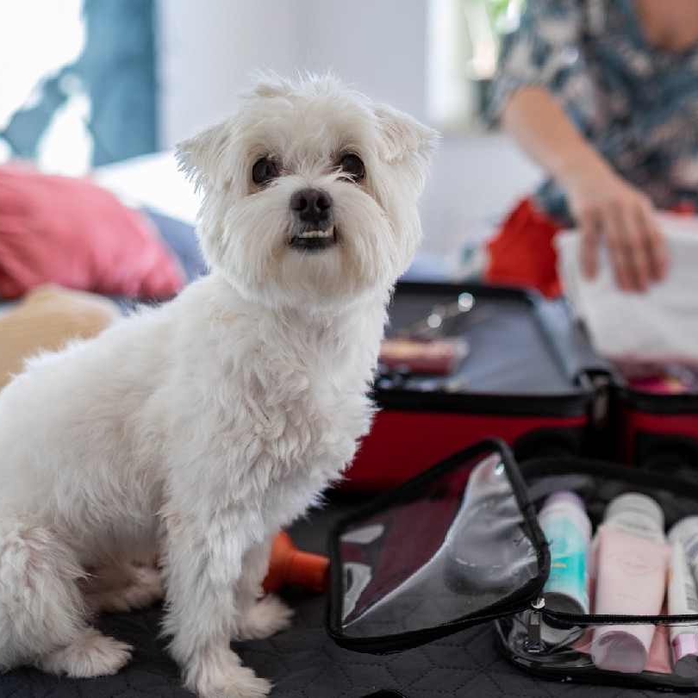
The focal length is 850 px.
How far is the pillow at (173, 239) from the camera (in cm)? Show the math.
Edges: (143, 206), (192, 281)
Real size ≈ 22.1 cm
Size in the image = √((192 − 143)² + (281 − 206)²) = 90 px
Distance from the camera = focal length × real size ÷ size in the image = 850 × 22.1 ÷ 90 = 208.7 cm
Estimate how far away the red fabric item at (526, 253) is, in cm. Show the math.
Edges: (528, 196), (529, 288)
Real size ≈ 18.5 cm
Size in the image = √((529 − 528)² + (288 − 196)²) = 92 px
Distance from the camera = focal length × real size ÷ size in the image = 850 × 18.5 ÷ 92 = 170.9 cm
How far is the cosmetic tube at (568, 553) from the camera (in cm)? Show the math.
Edges: (563, 491), (570, 614)
Real size ≈ 11.5 cm
Size in the image = √((570 − 563)² + (614 − 491)²) = 123 px
Distance from the camera = focal length × real size ÷ size in the image = 850 × 11.5 ÷ 123 = 79.5 cm
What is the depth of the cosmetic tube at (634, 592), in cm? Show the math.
Edges: (636, 492), (625, 672)
Real size ≈ 16.8 cm
Size in the image = √((636 − 625)² + (672 − 492)²) = 180 px
Distance from the camera = focal length × real size ÷ size in the image = 850 × 16.8 ÷ 180 = 79.3 cm
